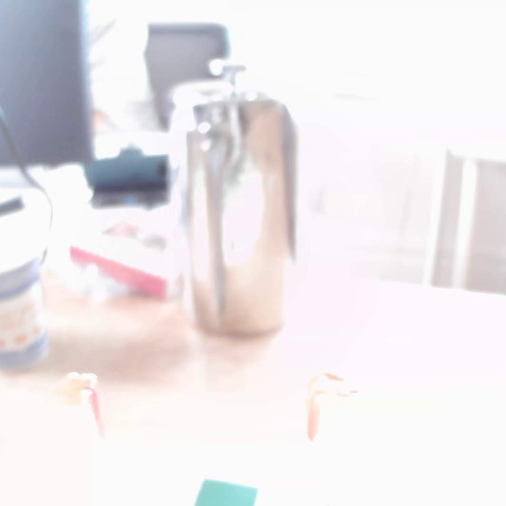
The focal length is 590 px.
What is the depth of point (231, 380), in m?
0.433
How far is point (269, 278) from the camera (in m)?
0.468
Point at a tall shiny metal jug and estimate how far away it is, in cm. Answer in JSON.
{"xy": [236, 178], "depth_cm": 42.9}
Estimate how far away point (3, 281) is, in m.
0.390
